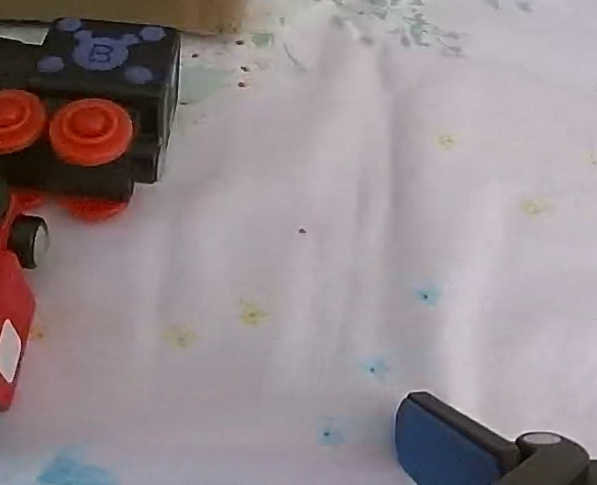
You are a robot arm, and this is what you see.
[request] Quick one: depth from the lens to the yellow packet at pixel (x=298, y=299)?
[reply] I don't see the yellow packet anywhere in the frame.
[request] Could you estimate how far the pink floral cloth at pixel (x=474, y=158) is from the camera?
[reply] The pink floral cloth at pixel (x=474, y=158) sits about 20.3 cm away.
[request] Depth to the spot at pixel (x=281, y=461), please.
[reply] Its depth is about 14.8 cm.
